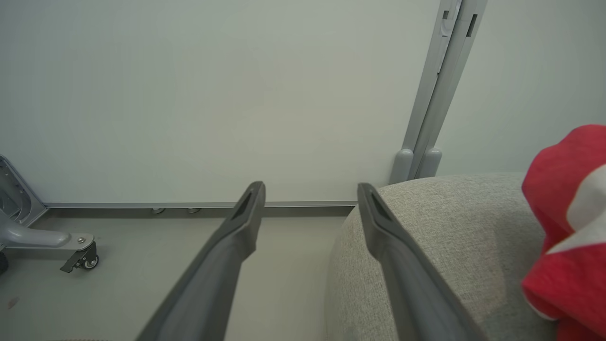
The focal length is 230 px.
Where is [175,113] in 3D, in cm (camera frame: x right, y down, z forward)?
(-26.0, -11.5, 46.9)

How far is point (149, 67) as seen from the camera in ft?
1.369

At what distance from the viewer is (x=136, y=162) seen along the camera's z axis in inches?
21.03

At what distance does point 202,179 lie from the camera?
56.8cm

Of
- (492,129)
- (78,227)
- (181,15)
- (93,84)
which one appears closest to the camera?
(181,15)

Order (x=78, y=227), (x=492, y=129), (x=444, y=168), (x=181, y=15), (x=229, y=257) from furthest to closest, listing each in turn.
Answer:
(x=78, y=227) > (x=444, y=168) > (x=492, y=129) > (x=181, y=15) > (x=229, y=257)

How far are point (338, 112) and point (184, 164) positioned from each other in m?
0.372

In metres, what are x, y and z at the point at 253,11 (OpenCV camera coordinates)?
(-0.080, -0.259, 0.374)

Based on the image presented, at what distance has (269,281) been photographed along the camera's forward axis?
514 millimetres

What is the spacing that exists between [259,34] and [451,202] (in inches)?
15.07

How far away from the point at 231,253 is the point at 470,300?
0.167 metres

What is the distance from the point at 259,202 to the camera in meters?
0.101

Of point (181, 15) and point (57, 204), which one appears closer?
point (181, 15)

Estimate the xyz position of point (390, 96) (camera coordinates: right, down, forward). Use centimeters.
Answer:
(17.6, -14.6, 46.1)

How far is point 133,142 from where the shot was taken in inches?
19.83

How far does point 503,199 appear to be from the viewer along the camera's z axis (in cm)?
21.9

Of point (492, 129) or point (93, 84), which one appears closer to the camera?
point (93, 84)

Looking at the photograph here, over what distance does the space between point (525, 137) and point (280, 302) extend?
0.658m

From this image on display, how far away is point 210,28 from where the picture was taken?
0.385 meters

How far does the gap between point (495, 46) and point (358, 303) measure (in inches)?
19.72

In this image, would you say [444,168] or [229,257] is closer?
[229,257]

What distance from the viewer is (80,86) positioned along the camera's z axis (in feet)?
1.416

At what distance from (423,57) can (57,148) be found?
2.646 ft
